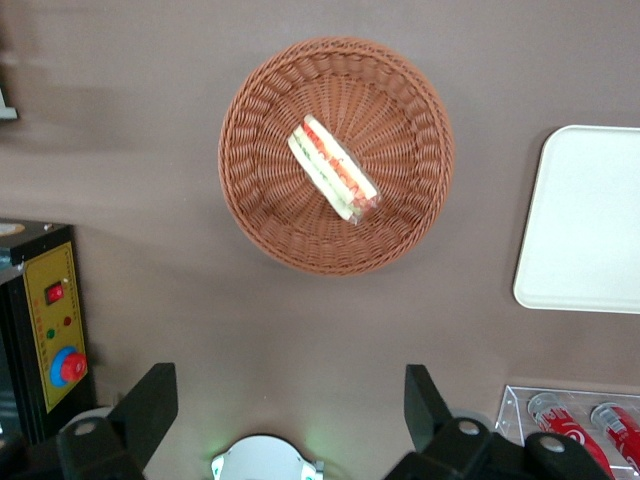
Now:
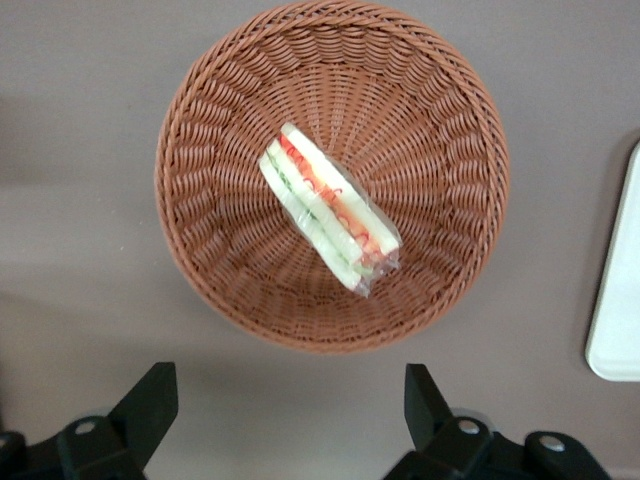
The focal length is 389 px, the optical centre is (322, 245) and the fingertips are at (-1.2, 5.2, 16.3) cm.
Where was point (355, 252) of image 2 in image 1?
[349, 197]
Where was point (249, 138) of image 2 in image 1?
[281, 124]
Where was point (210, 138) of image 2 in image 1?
[254, 123]
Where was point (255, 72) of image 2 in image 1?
[288, 79]
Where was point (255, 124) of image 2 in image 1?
[285, 114]
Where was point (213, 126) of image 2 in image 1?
[257, 115]
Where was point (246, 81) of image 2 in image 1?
[282, 85]
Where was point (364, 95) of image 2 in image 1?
[360, 98]
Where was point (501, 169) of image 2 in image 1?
[449, 151]
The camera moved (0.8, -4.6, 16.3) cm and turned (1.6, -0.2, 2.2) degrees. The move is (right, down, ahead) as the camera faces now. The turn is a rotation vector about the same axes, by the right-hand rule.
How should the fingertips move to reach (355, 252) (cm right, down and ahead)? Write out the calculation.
Same point in image 1: (349, 197)
Lens distortion: small
Corrected for the turn = (349, 197) rotated by (-1.6, 0.2, -2.2) degrees = (349, 207)
Parallax in y = 207 − 252 = -45 px
Pixels from centre = 207 − 245 = -38 px
Depth = (focal length × move down − pixels from centre × move ahead) ÷ parallax = (389 × (-4.6) − (-38) × 16.3) ÷ (-45) = (-1789.4 − (-619.4)) ÷ (-45) = -1170 ÷ (-45) = 26.0 cm
Right of the camera = (x − centre x) × depth ÷ focal length = (355 − 322) × 26.0 ÷ 389 = 2.2 cm
Down from the camera = (y − centre y) × depth ÷ focal length = (252 − 245) × 26.0 ÷ 389 = 0.5 cm
From the fingertips = (right, down, depth) − fingertips = (2.2, 0.5, 26.0) − (-1.2, 5.2, 16.3) = (3.4, -4.7, 9.7) cm
If I closed now, would that point be between the fingertips? no
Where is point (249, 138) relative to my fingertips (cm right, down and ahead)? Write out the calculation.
Same point in image 1: (281, 124)
Lens distortion: small
Corrected for the turn = (281, 124) rotated by (-1.6, 0.2, -2.2) degrees = (278, 137)
Parallax in x = 278 − 249 = 29 px
Pixels from centre = 278 − 322 = -44 px
Depth = (focal length × move right − pixels from centre × move ahead) ÷ parallax = (389 × 0.8 − (-44) × 16.3) ÷ 29 = (311.2 − (-717.2)) ÷ 29 = 1028.4 ÷ 29 = 35.5 cm
Right of the camera = (x − centre x) × depth ÷ focal length = (249 − 322) × 35.5 ÷ 389 = -6.7 cm
Down from the camera = (y − centre y) × depth ÷ focal length = (138 − 245) × 35.5 ÷ 389 = -9.8 cm
From the fingertips = (right, down, depth) − fingertips = (-6.7, -9.8, 35.5) − (-1.2, 5.2, 16.3) = (-5.5, -15.0, 19.2) cm
If I closed now, would that point be between the fingertips? no
